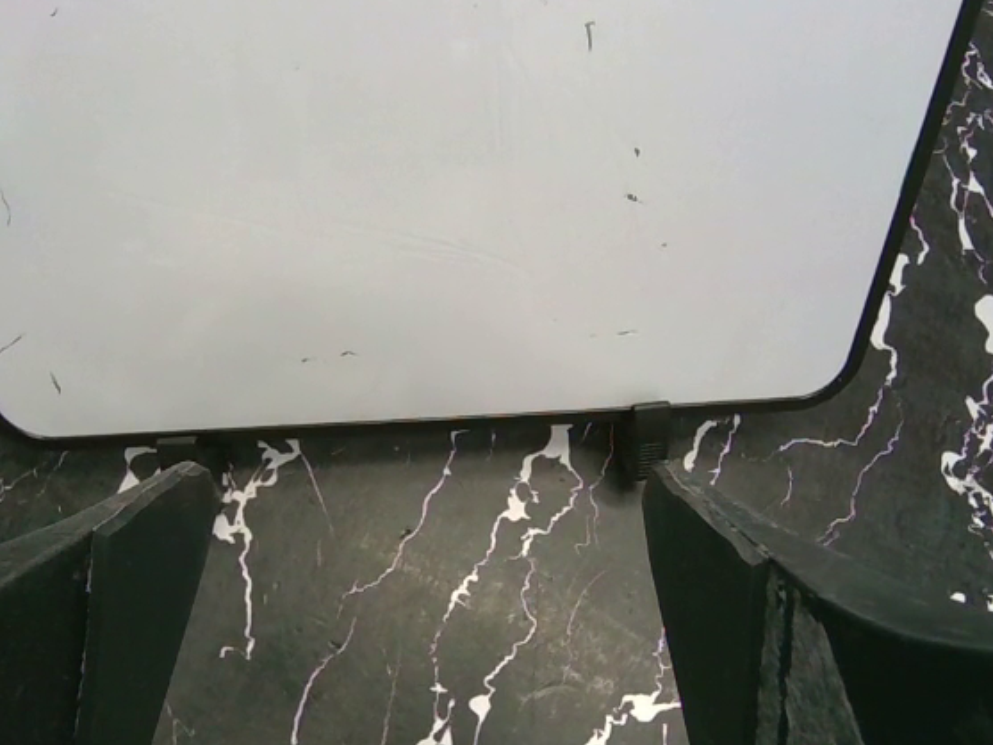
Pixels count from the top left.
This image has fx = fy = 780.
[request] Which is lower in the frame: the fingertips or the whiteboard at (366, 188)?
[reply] The fingertips are lower in the frame.
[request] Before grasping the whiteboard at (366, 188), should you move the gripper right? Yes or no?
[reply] no
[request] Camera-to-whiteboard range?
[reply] Its depth is about 21.9 centimetres.
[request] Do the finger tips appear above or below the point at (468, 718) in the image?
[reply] In the image, the finger tips are above the point at (468, 718).
